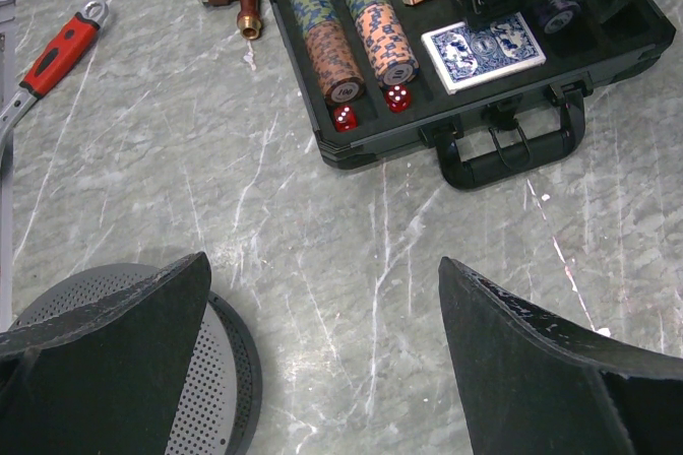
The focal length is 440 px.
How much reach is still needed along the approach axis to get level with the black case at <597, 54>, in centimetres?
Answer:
27.3 cm
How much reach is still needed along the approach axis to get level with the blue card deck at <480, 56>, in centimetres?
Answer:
27.3 cm
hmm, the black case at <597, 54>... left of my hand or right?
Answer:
Right
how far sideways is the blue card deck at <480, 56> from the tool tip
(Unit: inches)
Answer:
Right 5.0 in
